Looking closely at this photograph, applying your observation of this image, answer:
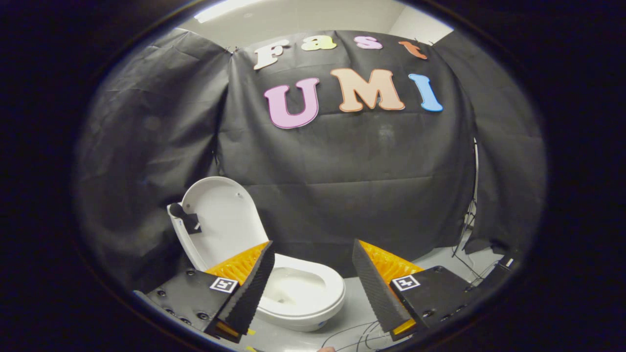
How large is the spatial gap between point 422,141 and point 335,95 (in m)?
0.551

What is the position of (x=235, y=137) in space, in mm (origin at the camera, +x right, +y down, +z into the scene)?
(-488, -305, 830)

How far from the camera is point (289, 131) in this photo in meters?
0.779

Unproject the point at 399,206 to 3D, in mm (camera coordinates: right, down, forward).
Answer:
(437, 147, 767)

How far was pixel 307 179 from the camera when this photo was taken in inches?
31.46

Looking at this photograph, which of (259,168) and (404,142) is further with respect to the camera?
(259,168)

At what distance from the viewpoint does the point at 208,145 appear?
78.4cm

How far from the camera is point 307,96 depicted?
29.04 inches

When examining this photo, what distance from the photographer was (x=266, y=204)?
0.846 metres

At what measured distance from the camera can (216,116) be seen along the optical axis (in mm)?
817

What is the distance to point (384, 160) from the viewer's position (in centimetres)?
74.8

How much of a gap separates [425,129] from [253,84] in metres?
1.081

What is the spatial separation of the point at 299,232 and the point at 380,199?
18.87 inches

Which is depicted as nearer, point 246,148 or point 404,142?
point 404,142

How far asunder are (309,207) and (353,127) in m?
0.512

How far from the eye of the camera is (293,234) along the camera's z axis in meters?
0.846
